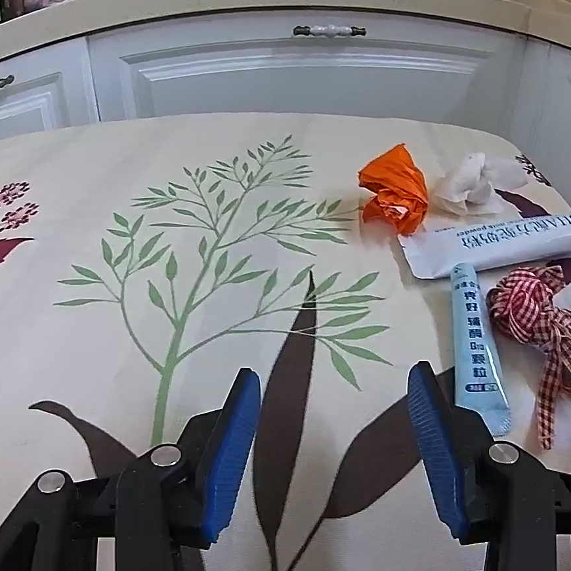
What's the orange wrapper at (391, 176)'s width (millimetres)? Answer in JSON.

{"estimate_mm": 44}

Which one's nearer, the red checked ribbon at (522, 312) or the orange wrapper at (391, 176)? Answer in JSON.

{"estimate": "red checked ribbon"}

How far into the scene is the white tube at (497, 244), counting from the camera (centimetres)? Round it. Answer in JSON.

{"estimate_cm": 21}

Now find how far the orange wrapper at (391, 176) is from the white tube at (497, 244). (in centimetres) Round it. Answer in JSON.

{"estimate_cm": 7}

